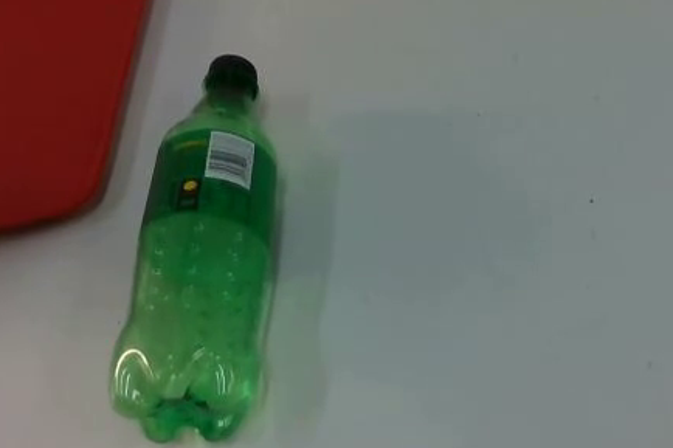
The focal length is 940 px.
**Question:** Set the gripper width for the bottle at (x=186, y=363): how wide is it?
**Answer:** about 6.1 cm

